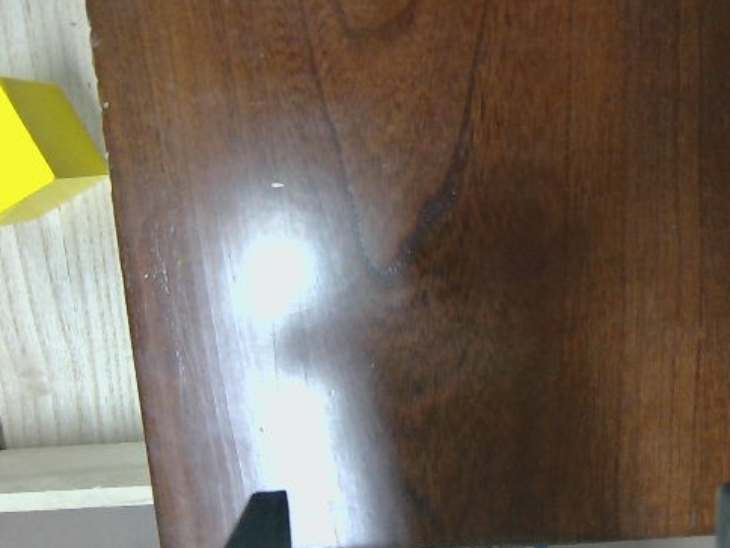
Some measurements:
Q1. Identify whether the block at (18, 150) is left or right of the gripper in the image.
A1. left

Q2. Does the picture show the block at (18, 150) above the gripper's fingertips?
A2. yes

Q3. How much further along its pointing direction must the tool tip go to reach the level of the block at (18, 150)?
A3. about 0.148 meters

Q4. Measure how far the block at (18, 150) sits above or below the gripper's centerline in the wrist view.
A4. 0.085 meters up

